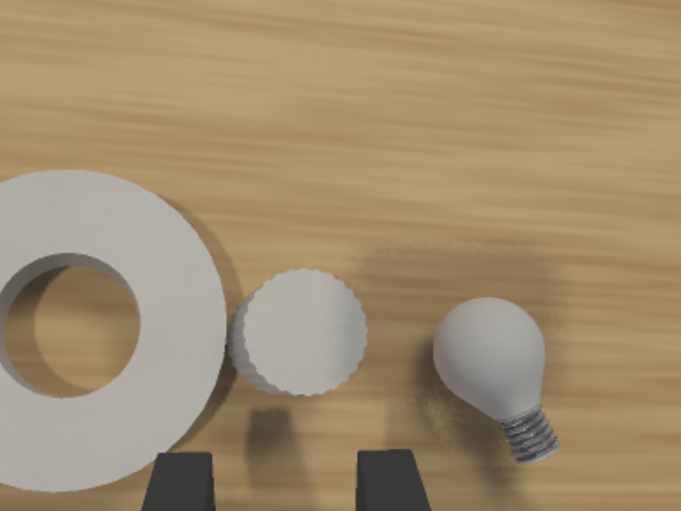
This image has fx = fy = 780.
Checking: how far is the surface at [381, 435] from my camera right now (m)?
0.202 metres
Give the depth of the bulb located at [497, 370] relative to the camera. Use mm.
186 millimetres
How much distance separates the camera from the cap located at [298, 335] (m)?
0.170 metres
